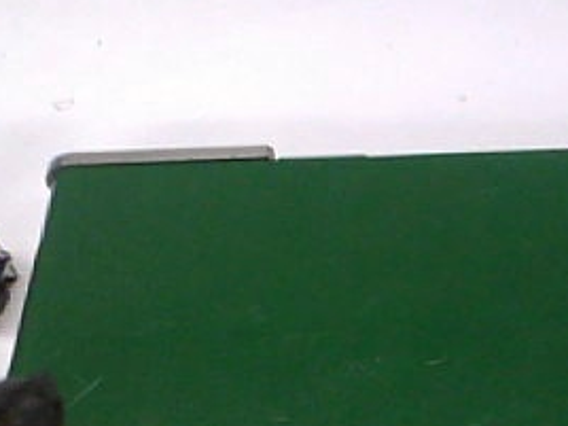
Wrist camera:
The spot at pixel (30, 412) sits 0.106 metres from the camera.
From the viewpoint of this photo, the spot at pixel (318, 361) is 0.317 metres away.
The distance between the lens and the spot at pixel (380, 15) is 0.496 metres.
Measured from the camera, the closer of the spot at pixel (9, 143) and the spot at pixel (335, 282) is the spot at pixel (335, 282).
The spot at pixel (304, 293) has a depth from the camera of 0.332 metres.
